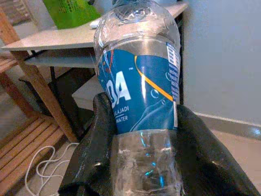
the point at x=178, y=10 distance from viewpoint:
54.5 cm.
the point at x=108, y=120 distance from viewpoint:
7.3 cm.
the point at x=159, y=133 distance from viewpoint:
7.3 cm.
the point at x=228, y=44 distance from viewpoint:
65.1 cm.
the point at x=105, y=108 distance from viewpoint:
8.0 cm.
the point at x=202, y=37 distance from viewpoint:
67.8 cm.
